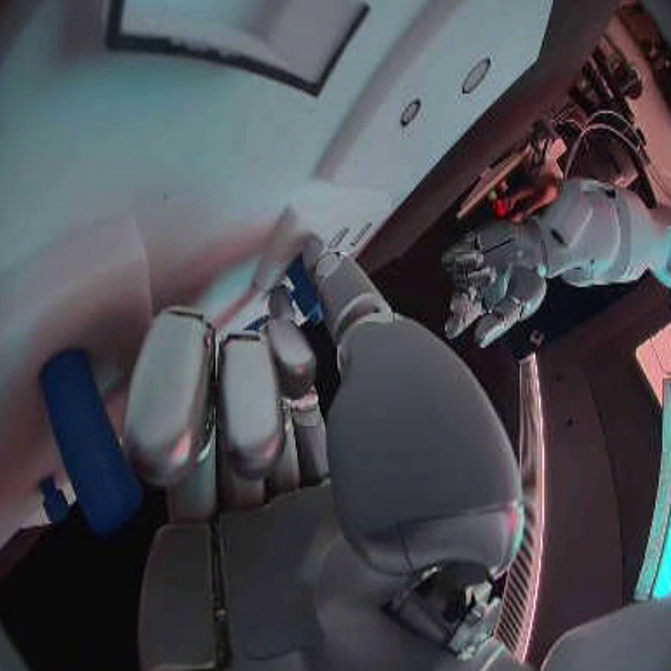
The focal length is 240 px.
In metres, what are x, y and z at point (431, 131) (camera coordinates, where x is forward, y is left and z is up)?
(0.115, -0.058, 0.100)

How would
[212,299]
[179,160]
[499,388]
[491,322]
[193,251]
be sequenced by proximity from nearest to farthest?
[179,160]
[193,251]
[212,299]
[491,322]
[499,388]

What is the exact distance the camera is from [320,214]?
119 millimetres

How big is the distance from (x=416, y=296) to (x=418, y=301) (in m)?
0.029

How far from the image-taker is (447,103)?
95 millimetres

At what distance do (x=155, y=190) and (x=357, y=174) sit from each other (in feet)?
0.297

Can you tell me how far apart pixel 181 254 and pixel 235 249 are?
27 millimetres

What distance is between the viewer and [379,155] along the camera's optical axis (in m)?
0.105

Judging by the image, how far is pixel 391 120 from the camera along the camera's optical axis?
0.084 metres

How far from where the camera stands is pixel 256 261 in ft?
0.385

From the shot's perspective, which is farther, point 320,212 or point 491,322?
point 491,322

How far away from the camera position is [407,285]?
4.156 feet

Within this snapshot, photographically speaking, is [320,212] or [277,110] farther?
[320,212]

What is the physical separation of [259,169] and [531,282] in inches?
11.37

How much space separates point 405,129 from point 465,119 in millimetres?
75

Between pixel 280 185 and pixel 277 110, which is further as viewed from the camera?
pixel 280 185

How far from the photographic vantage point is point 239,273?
11.4cm

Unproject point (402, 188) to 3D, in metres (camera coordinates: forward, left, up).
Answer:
(0.180, -0.056, 0.100)

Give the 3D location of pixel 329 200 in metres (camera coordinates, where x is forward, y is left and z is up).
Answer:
(0.118, 0.003, 0.058)

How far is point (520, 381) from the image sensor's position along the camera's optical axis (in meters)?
2.062

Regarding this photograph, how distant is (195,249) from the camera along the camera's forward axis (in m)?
0.077

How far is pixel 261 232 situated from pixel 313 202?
2.9 cm

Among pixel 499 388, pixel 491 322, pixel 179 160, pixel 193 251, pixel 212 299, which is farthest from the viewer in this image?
pixel 499 388
